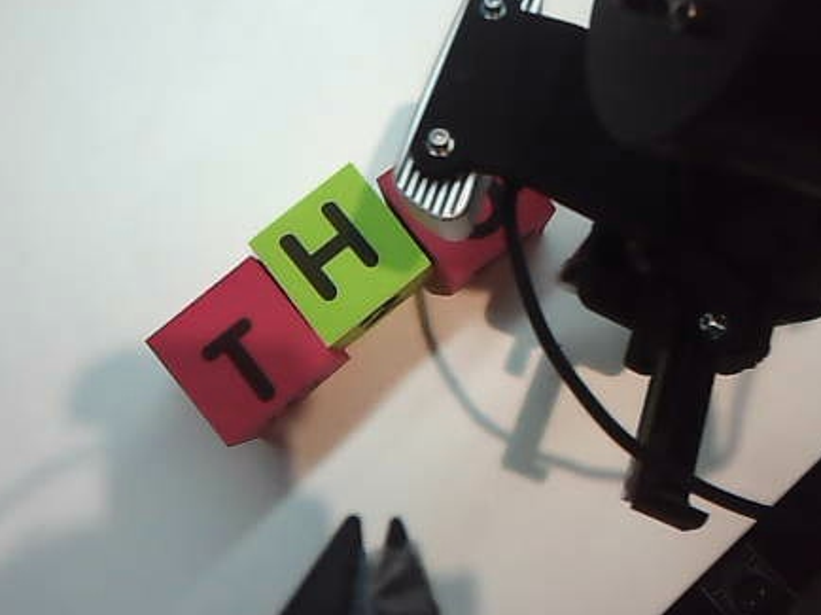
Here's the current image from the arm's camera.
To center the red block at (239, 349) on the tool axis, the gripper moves 7.4 cm left and 12.3 cm down.
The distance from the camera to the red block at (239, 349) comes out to 32.2 cm.
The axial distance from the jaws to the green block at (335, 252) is 21.5 cm.
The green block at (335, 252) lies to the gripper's left.
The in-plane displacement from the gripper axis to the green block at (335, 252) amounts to 3.9 cm left and 9.5 cm down.
